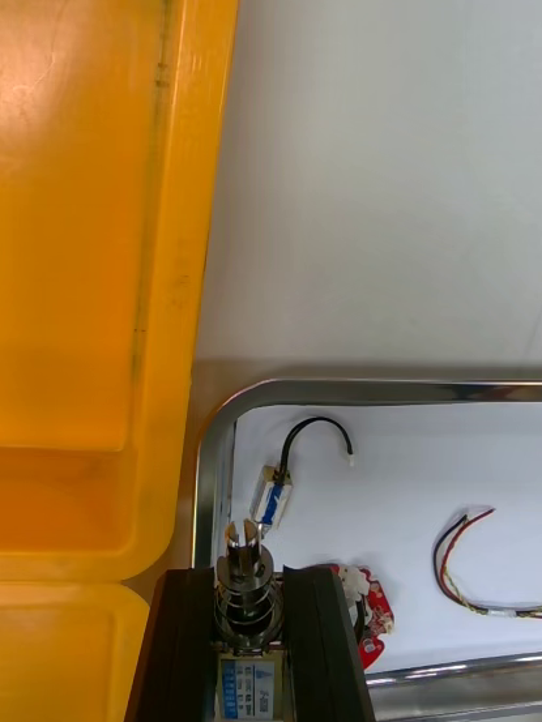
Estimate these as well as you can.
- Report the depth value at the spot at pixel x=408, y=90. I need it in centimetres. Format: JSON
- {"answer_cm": 22.4}
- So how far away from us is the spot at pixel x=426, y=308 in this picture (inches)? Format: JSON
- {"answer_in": 10.5}
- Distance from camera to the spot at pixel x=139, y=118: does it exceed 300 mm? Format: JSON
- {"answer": false}
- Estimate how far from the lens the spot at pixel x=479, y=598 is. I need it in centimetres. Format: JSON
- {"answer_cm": 35.9}
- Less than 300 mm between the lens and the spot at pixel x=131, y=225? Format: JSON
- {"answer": true}
